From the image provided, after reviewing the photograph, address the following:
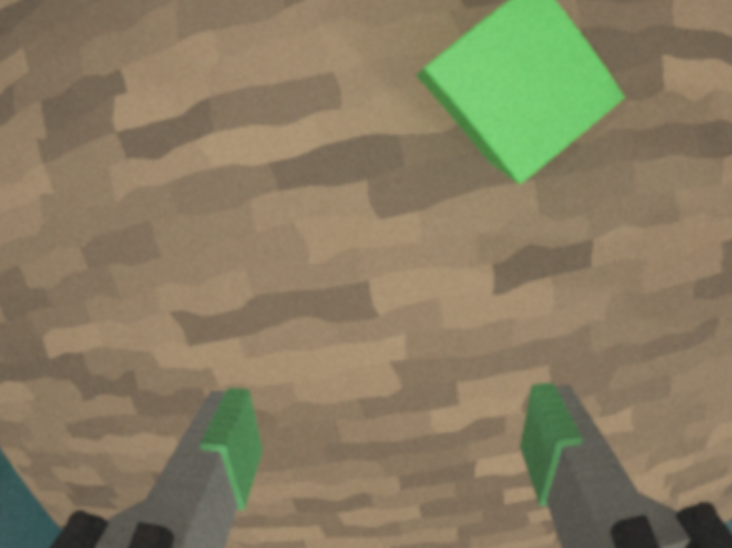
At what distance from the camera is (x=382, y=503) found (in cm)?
33.3

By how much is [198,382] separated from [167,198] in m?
0.128

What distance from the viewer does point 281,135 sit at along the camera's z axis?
0.233 meters

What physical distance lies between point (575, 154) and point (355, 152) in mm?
120

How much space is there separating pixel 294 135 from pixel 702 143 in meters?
0.241

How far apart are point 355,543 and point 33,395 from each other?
313 millimetres

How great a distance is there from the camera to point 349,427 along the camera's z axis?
0.304 metres

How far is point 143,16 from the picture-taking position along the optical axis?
20.9 cm

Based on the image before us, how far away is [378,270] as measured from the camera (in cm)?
25.9

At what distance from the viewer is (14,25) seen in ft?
0.681

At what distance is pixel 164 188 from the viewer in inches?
9.71

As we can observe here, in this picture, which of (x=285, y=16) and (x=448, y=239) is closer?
(x=285, y=16)

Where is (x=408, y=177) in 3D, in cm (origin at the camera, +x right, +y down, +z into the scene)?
(2.2, -5.1, 23.8)

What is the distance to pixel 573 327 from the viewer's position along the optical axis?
267 millimetres

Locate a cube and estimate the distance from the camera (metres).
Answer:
[522,82], 0.161 metres

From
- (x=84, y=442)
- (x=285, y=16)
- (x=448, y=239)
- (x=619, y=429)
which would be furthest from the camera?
(x=84, y=442)

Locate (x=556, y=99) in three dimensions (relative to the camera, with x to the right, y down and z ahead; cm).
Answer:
(7.5, -6.9, 16.2)

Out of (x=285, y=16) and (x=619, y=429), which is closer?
(x=285, y=16)
